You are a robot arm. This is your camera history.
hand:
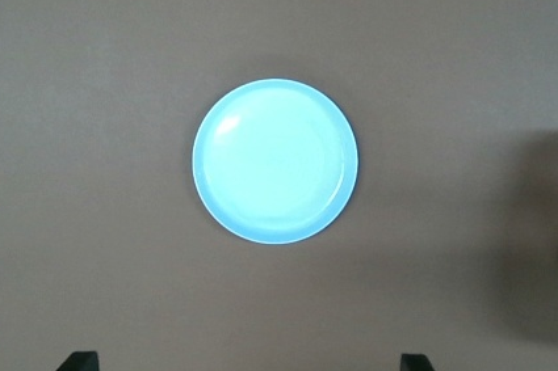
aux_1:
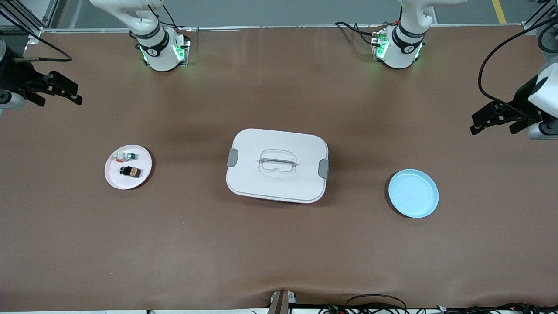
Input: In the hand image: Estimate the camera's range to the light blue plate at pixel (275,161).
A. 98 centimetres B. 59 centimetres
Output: B.
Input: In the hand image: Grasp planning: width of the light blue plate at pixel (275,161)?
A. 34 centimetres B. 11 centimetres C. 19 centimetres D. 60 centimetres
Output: C.
